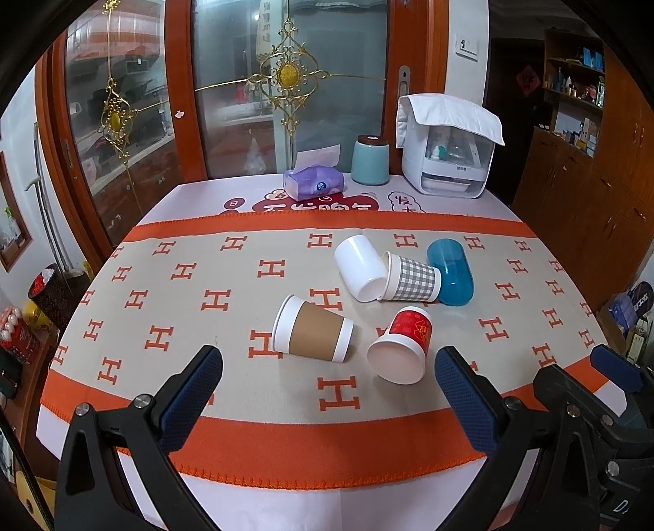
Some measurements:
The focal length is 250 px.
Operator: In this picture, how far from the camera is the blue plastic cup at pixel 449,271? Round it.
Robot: approx. 35 cm
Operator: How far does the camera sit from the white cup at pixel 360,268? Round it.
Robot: approx. 35 cm
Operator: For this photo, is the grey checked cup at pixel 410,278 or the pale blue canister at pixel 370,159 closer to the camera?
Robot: the grey checked cup
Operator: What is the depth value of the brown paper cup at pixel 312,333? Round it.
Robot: approx. 27 cm
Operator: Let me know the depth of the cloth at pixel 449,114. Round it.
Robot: approx. 48 cm
